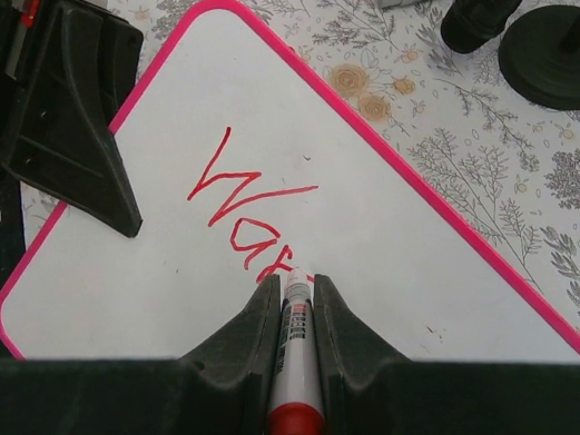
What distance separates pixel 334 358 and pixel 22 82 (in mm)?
232

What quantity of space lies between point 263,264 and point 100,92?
0.456 ft

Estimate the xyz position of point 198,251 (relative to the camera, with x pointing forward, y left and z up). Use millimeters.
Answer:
(241, 50, -19)

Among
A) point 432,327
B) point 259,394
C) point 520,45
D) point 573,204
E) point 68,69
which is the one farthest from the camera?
point 520,45

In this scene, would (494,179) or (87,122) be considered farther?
(494,179)

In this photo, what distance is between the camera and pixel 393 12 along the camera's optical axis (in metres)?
0.460

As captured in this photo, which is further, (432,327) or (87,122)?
(87,122)

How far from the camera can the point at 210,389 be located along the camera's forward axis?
43 mm

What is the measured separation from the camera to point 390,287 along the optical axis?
0.205 meters

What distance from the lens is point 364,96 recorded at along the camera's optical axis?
1.400 ft

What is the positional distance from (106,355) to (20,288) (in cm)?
7.9

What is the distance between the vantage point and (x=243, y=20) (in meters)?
0.216

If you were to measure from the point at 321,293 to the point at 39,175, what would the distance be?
20.2 centimetres

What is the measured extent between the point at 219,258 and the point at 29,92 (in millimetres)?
132

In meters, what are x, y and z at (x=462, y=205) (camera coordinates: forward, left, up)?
(0.376, -0.150, 0.011)

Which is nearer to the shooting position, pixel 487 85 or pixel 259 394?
pixel 259 394

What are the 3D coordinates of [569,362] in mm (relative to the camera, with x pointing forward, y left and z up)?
(182, -121, -63)

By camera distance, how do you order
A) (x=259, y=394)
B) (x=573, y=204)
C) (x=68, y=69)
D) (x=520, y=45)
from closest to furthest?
(x=259, y=394) < (x=68, y=69) < (x=573, y=204) < (x=520, y=45)

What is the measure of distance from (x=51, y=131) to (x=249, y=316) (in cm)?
19.8

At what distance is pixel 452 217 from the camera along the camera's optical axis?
0.639 ft

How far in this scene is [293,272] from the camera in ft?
0.708

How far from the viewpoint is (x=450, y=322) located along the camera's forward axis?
197 millimetres

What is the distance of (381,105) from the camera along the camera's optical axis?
421 mm
